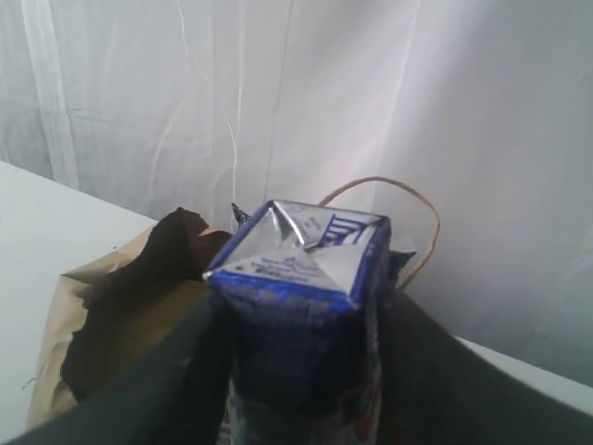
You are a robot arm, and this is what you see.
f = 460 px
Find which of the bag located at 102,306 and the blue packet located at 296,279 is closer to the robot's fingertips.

blue packet

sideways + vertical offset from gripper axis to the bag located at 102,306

left 3.5 inches and down 2.0 inches

